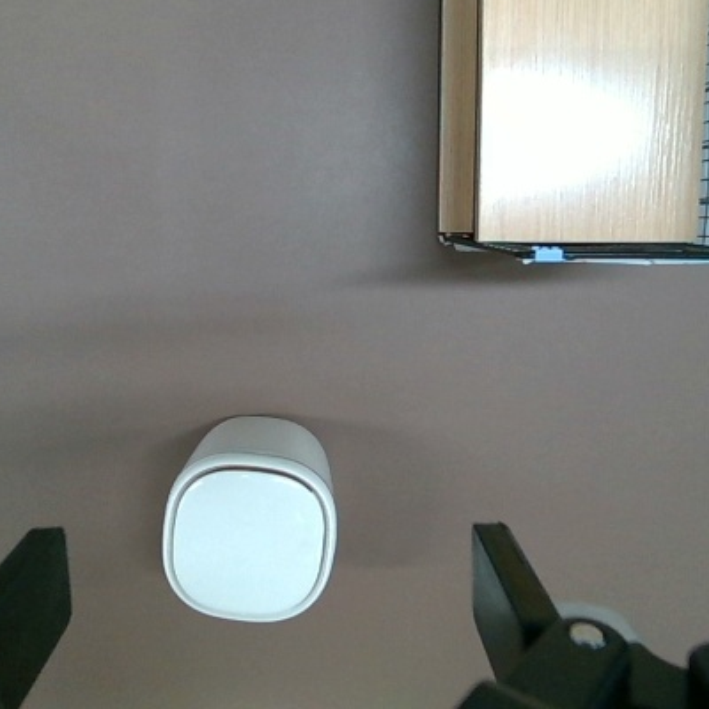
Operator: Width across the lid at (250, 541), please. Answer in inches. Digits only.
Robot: 5.1
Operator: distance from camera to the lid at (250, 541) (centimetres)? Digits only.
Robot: 52.3
